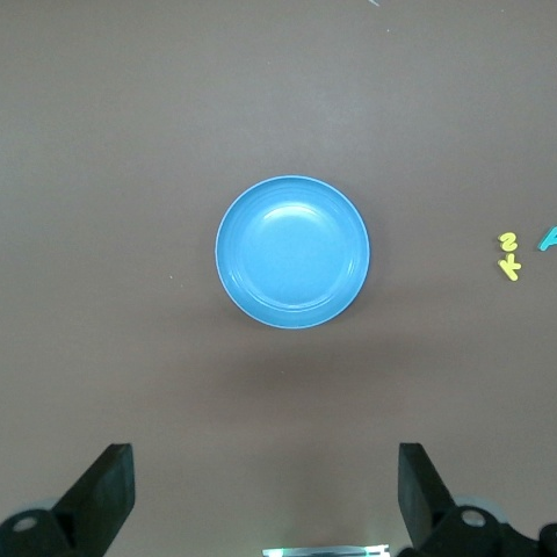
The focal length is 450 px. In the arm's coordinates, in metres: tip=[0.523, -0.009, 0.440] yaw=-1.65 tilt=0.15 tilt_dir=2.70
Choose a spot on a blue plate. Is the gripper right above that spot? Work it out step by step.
Blue plate: at (294, 244)
Where the gripper would land: (305, 255)
Offset right in the picture ≈ -0.014 m
Offset up in the picture ≈ 0.016 m
Picture right, in the arm's axes = (cos(yaw), sin(yaw)) = (cos(-1.65), sin(-1.65)) = (-0.079, -0.997)
Picture up, in the arm's axes = (-sin(yaw), cos(yaw)) = (0.997, -0.079)
Move = offset right × picture right + offset up × picture up = -0.014 × (-0.079, -0.997) + 0.016 × (0.997, -0.079) = (0.017, 0.013) m
Target = tip + move = (0.523, -0.009) + (0.017, 0.013) = (0.540, 0.004) m
Length of the move = √(0.017² + 0.013²) = 0.021 m
Lined up (within 0.02 m)? 0.021 ≥ 0.02, so no
